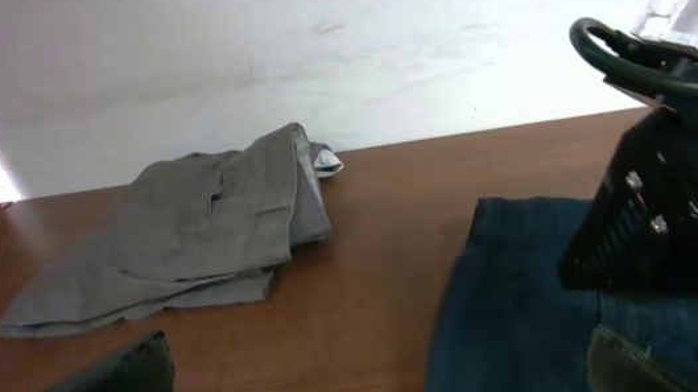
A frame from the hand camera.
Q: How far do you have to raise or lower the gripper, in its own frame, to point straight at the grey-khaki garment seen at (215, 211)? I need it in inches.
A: down by 5.2 in
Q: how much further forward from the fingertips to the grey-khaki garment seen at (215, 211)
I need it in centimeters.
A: 31.8 cm
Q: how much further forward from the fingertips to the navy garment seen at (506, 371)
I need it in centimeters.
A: 12.3 cm
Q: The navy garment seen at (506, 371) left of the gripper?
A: no
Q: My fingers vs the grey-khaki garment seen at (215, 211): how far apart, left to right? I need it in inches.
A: left by 6.8 in
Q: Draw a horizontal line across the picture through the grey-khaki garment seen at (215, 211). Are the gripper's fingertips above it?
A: no
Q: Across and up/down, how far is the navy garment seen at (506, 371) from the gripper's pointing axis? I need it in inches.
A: right by 3.1 in, down by 5.6 in
